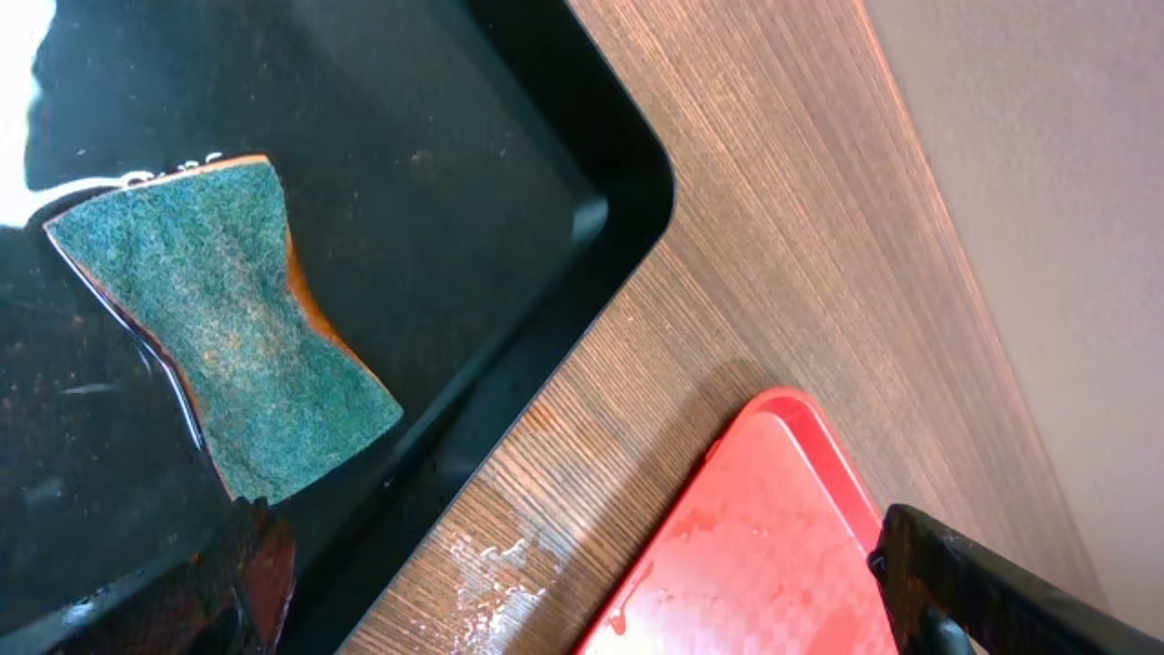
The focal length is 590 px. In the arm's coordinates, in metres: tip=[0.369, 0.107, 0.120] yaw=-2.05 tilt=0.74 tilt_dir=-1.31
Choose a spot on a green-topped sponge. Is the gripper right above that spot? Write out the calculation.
Green-topped sponge: pixel (230, 328)
Where the gripper would land: (392, 441)
Offset right in the picture ≈ -0.043 m
Offset up in the picture ≈ 0.033 m
Picture right, in the arm's axes = (cos(yaw), sin(yaw)) = (cos(-2.05), sin(-2.05)) = (-0.461, -0.887)
Picture up, in the arm's axes = (-sin(yaw), cos(yaw)) = (0.887, -0.461)
Move = offset right × picture right + offset up × picture up = -0.043 × (-0.461, -0.887) + 0.033 × (0.887, -0.461) = (0.049, 0.023) m
New position = tip + move = (0.369, 0.107) + (0.049, 0.023) = (0.418, 0.130) m
Length of the move = √(0.049² + 0.023²) = 0.054 m
Lined up (within 0.02 m)? 0.054 ≥ 0.02, so no
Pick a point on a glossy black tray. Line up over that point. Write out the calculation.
Glossy black tray: pixel (510, 164)
Where the gripper would land: (392, 441)
Offset right in the picture ≈ 0.052 m
Offset up in the picture ≈ 0.100 m
Picture right, in the arm's axes = (cos(yaw), sin(yaw)) = (cos(-2.05), sin(-2.05)) = (-0.461, -0.887)
Picture up, in the arm's axes = (-sin(yaw), cos(yaw)) = (0.887, -0.461)
Move = offset right × picture right + offset up × picture up = 0.052 × (-0.461, -0.887) + 0.100 × (0.887, -0.461) = (0.065, -0.092) m
New position = tip + move = (0.369, 0.107) + (0.065, -0.092) = (0.434, 0.015) m
Length of the move = √(0.065² + (-0.092)²) = 0.113 m
Lined up before the move (within 0.02 m)? 0.113 ≥ 0.02, so no
